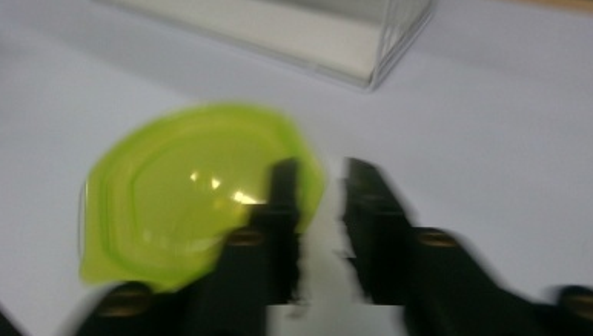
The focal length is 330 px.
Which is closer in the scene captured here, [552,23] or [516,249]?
[516,249]

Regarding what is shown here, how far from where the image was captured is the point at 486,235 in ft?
0.638

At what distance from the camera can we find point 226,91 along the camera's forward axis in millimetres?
291

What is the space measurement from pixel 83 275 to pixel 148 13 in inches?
12.35

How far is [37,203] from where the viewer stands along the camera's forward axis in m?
0.218

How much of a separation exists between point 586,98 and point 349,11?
8.54 inches

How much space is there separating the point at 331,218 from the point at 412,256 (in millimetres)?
136

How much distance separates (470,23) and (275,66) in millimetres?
203

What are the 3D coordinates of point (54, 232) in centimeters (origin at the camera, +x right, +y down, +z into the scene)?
(-15.2, 4.1, 20.4)

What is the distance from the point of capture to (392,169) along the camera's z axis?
228 millimetres

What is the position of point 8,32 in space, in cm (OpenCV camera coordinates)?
(-32.8, -15.4, 37.0)

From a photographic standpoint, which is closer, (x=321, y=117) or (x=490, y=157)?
(x=490, y=157)

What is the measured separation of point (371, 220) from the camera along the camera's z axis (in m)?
0.077

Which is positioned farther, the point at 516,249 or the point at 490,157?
the point at 490,157

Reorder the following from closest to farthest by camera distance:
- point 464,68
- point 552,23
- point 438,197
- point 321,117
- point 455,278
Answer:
point 455,278 < point 438,197 < point 321,117 < point 464,68 < point 552,23

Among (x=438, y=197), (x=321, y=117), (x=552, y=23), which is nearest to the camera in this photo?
(x=438, y=197)

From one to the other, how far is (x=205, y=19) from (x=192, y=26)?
0.019 metres

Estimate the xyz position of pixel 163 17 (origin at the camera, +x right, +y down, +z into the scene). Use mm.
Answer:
(-150, -170, 372)

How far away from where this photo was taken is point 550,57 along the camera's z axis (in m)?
0.298

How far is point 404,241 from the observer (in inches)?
2.99

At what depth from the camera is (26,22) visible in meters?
0.385

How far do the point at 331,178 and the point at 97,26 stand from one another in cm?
33.6

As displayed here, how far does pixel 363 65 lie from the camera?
0.936 ft
